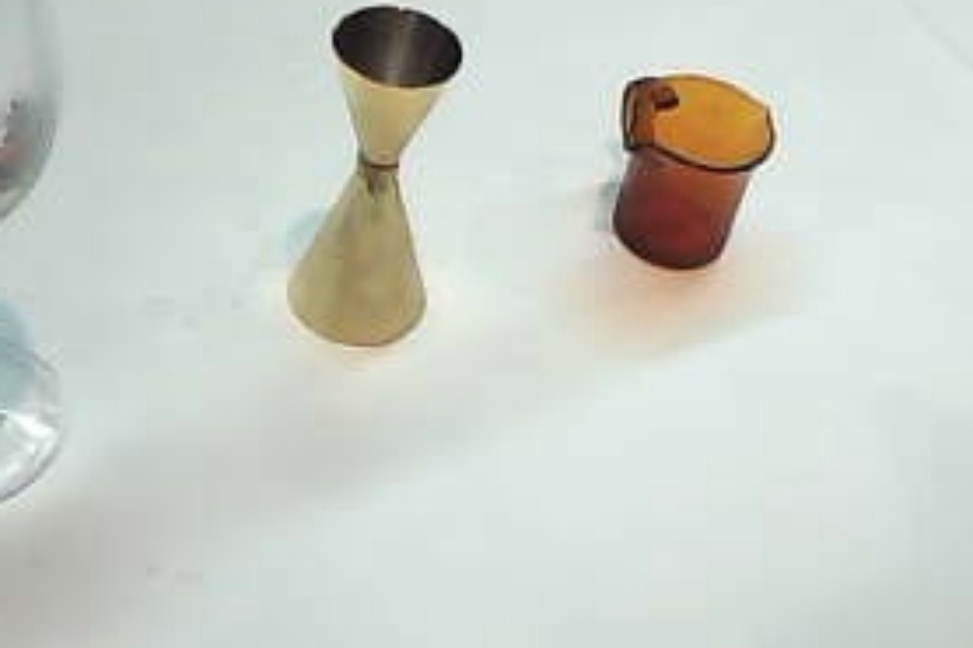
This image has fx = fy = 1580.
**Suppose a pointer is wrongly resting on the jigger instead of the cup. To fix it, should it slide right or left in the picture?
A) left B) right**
B

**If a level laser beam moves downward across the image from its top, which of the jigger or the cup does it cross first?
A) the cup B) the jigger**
A

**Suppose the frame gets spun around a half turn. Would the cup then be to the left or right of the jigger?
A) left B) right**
A

